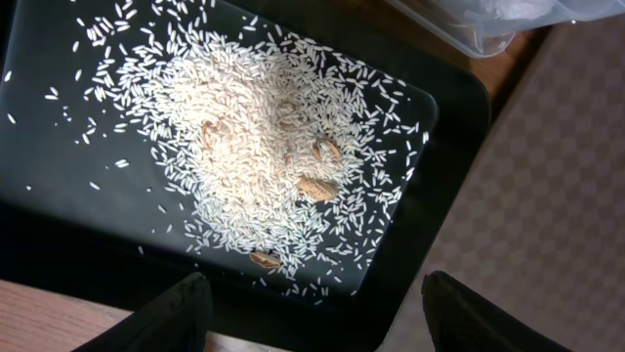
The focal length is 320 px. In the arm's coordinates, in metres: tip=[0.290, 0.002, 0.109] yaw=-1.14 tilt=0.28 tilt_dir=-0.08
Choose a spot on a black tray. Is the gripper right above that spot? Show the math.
Black tray: at (83, 263)
Spot straight below the gripper: (289, 192)
Offset right in the image: about -0.122 m
Offset up in the image: about -0.036 m
Image right, in the arm's axes = (cos(yaw), sin(yaw)) = (cos(-1.14), sin(-1.14)) = (0.418, -0.909)
Image up, in the arm's axes = (-sin(yaw), cos(yaw)) = (0.909, 0.418)
Move = offset right * image right + offset up * image up = -0.122 * (0.418, -0.909) + (-0.036) * (0.909, 0.418) = (-0.084, 0.096) m
Target = tip + move = (0.290, 0.002) + (-0.084, 0.096) = (0.206, 0.098) m
Length of the move = sqrt((-0.084)^2 + 0.096^2) = 0.128 m
Lined up (within 0.02 m)? 0.128 >= 0.02, so no
